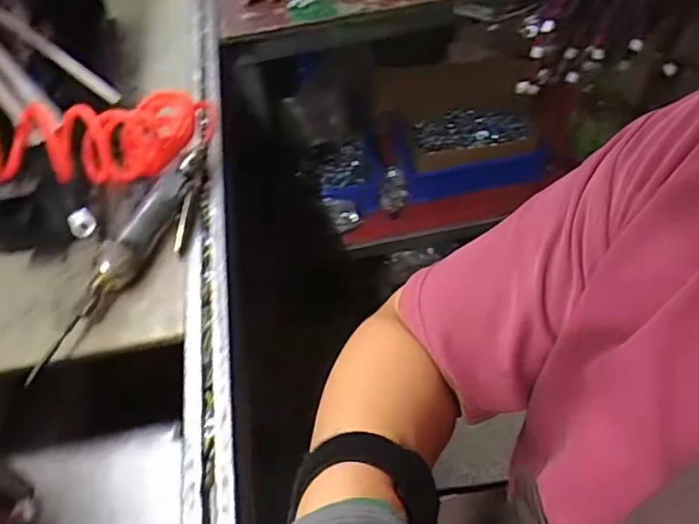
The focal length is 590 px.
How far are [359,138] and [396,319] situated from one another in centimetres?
99.1

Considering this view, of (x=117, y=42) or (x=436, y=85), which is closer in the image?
(x=117, y=42)

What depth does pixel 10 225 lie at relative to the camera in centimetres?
57.4

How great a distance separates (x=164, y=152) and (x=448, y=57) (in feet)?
2.608

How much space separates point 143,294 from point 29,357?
0.116m

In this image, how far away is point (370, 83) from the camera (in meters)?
1.263

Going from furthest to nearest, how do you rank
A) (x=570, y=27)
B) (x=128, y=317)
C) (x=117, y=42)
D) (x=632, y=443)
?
(x=117, y=42) → (x=570, y=27) → (x=128, y=317) → (x=632, y=443)

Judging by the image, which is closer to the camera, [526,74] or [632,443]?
[632,443]

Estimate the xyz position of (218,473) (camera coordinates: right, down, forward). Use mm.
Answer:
(-103, 167, 469)

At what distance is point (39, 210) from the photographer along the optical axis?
1.946 feet

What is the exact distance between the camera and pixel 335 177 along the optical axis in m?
1.253

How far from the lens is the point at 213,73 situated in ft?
2.704

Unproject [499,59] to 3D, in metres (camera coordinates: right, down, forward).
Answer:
(0.314, -0.423, 1.240)

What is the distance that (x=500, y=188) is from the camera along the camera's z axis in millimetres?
1233

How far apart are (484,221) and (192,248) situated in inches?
29.16

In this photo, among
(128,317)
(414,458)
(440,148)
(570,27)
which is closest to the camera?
(414,458)

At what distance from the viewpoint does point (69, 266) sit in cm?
61.6

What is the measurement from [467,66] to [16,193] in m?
0.977

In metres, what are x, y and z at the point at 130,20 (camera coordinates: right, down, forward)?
(-0.344, -0.380, 0.934)

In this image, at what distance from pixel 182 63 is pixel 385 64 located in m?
0.504

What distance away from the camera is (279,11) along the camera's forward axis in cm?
85.5

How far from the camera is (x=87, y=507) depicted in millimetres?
455
